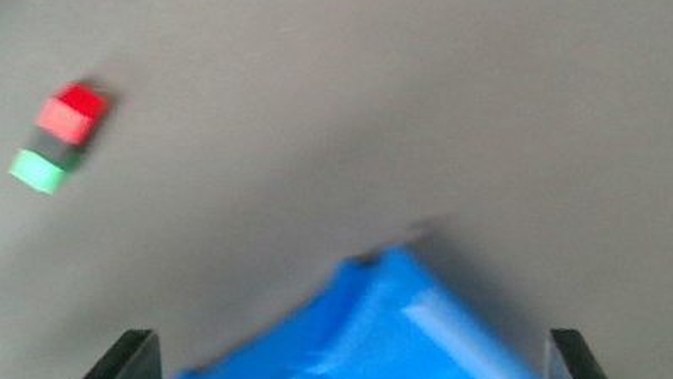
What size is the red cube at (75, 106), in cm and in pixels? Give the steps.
Actual size: about 5.2 cm
Opposite edges: (57, 137), (87, 88)
Apparent size = sqrt((87 - 57)^2 + (137 - 88)^2) = 57 px
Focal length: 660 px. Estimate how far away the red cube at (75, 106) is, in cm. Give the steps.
Distance from the camera = focal length * actual size / apparent size = 660 * 5.2 / 57 = 60.2 cm
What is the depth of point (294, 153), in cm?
62.1
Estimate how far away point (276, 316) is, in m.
0.716
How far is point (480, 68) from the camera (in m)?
0.567
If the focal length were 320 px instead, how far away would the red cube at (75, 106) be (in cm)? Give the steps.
Distance from the camera = focal length * actual size / apparent size = 320 * 5.2 / 57 = 29.2 cm
